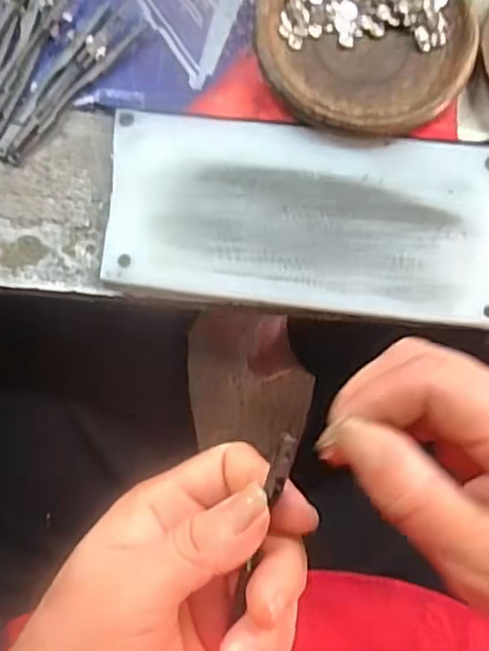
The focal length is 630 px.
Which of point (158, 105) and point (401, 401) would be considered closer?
point (401, 401)

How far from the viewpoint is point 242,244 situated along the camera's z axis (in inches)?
12.43

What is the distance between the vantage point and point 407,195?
326 mm

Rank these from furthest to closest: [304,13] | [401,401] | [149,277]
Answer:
1. [304,13]
2. [149,277]
3. [401,401]

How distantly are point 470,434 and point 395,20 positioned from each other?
0.25 meters

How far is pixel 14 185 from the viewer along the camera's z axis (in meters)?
0.33

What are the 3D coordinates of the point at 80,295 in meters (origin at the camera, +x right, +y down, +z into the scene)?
(-0.083, -0.015, 0.316)

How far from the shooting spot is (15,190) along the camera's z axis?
324 mm

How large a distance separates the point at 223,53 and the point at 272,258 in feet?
0.39

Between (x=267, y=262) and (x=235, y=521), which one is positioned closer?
(x=235, y=521)

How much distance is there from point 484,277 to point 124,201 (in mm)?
182

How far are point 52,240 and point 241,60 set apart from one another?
0.14m

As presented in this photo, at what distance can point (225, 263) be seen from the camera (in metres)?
0.31

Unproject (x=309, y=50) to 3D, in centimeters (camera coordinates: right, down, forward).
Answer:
(3.4, -14.5, 34.3)

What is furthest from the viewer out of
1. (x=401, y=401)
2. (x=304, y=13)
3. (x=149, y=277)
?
(x=304, y=13)

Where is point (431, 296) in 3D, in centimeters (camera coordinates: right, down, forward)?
(9.1, -1.4, 31.6)

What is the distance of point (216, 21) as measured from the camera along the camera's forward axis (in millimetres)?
352

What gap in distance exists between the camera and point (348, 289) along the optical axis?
0.32 m

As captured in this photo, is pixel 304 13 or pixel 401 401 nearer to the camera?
pixel 401 401

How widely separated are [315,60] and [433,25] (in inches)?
2.50

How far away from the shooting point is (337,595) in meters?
0.40

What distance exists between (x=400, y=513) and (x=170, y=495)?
0.08 metres

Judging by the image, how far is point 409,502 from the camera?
0.19 meters
